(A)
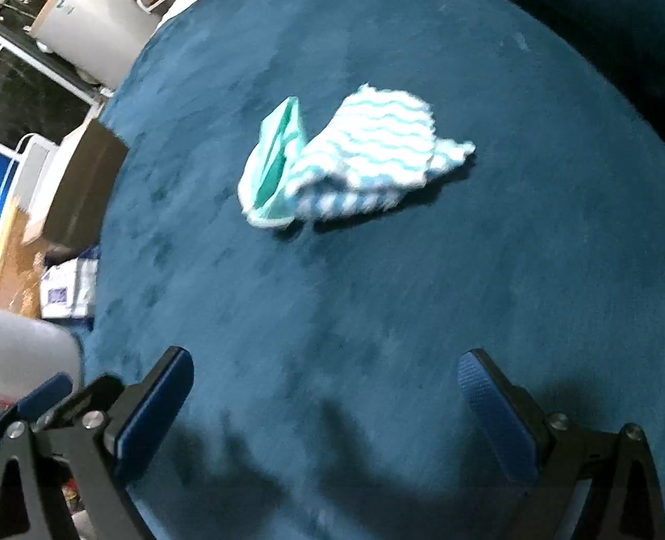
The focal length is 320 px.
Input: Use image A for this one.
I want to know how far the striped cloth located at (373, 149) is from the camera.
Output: 186 mm.
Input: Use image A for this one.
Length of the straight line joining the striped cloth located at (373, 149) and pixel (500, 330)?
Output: 130 mm.
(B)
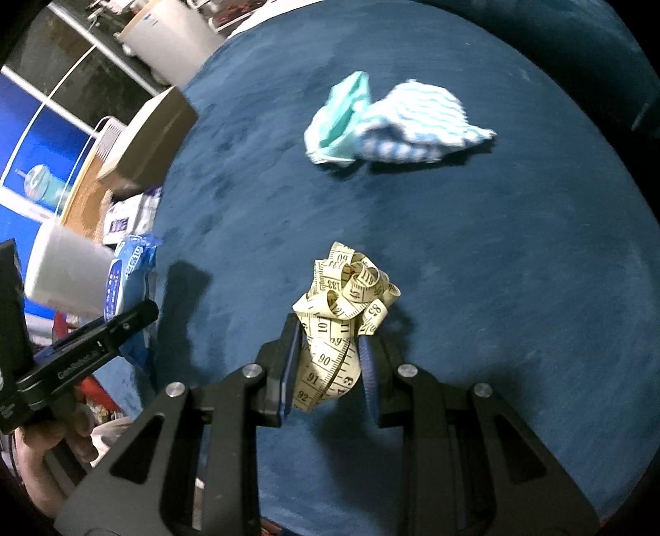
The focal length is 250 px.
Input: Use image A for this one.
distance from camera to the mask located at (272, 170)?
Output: 189 mm.
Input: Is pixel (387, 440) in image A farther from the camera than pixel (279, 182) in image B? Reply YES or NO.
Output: NO.
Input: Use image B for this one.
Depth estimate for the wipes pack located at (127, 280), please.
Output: 147 mm.
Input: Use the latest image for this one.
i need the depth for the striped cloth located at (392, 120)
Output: 155 mm.
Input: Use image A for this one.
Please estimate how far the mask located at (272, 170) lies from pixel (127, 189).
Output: 240 mm.
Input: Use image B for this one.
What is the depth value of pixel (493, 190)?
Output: 154 mm.
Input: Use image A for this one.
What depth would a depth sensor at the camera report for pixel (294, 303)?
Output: 202 mm.
